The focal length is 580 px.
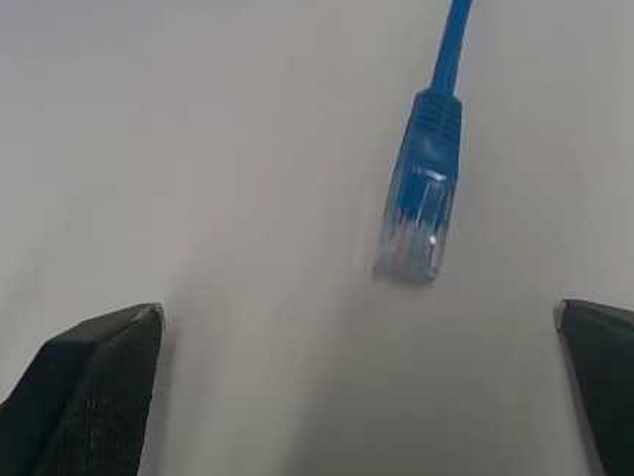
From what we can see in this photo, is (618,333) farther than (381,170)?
No

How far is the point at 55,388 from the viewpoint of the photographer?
0.218 feet

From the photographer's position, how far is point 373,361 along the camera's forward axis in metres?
0.10

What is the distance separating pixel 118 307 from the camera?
111mm

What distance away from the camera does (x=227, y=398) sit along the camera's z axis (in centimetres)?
9.9

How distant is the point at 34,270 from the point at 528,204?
0.324ft

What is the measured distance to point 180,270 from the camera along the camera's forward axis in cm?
11.3

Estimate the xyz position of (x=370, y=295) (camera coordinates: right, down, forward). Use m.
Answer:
(0.010, 0.011, 0.106)

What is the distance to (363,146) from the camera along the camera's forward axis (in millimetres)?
123

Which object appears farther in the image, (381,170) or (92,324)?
(381,170)

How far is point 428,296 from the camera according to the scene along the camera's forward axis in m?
0.10

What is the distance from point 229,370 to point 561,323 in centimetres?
5.8

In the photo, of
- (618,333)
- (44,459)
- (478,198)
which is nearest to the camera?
(44,459)

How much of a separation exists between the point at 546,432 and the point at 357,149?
0.07 meters

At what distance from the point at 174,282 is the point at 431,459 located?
0.187ft

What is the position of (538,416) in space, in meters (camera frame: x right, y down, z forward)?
(0.036, 0.029, 0.094)

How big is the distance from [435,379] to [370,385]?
0.036 ft

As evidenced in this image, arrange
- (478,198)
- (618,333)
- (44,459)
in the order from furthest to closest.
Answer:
(478,198)
(618,333)
(44,459)

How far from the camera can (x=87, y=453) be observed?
67 millimetres

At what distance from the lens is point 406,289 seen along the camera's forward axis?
0.11m

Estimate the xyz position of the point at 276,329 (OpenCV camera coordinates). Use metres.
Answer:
(-0.007, 0.017, 0.105)

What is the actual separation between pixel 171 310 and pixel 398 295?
0.139 ft

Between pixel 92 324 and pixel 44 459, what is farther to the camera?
pixel 92 324
